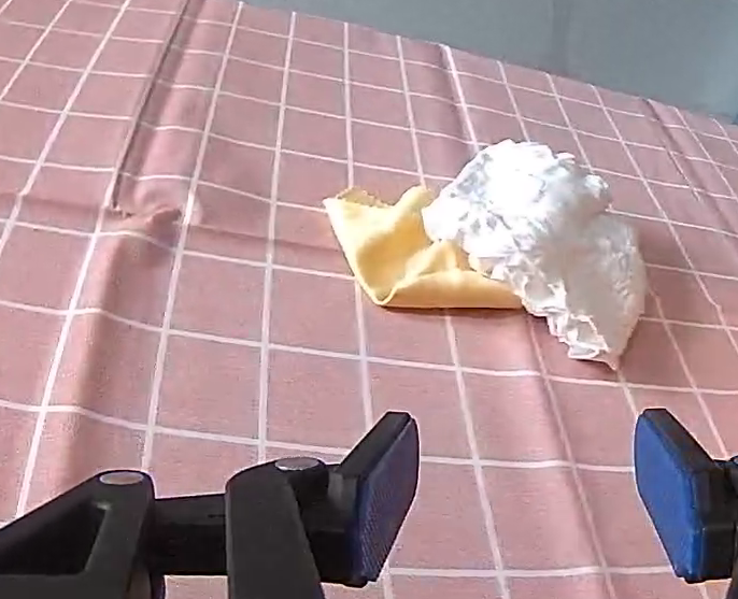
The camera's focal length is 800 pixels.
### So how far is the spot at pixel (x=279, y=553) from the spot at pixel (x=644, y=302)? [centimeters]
My estimate is 33.4 cm.

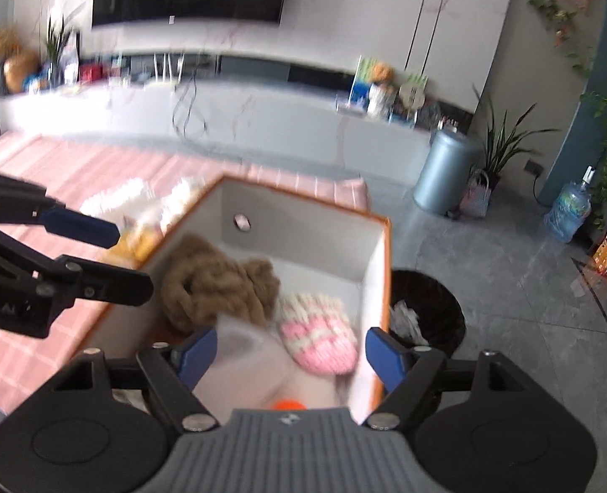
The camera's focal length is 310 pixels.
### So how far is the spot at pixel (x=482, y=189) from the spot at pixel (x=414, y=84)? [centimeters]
My estimate is 66.8 cm.

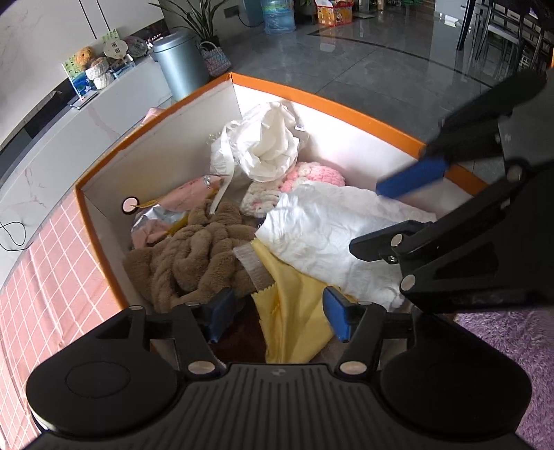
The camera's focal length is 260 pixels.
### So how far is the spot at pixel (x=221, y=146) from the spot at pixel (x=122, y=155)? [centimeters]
My estimate is 10.2 cm.

